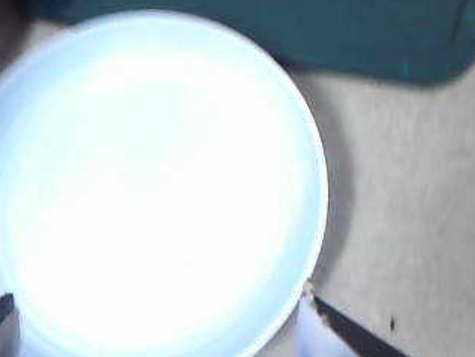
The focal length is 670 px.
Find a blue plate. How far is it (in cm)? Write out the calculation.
Pixel: (135, 186)
Edges: (10, 68), (262, 346)
Apparent size = sqrt((262 - 10)^2 + (346 - 68)^2) = 375 px
Physical size ≈ 19.9 cm
Distance = focal length * physical size / apparent size = 670 * 19.9 / 375 = 35.6 cm
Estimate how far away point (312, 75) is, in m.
0.35
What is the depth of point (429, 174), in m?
0.32
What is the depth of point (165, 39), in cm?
36.5
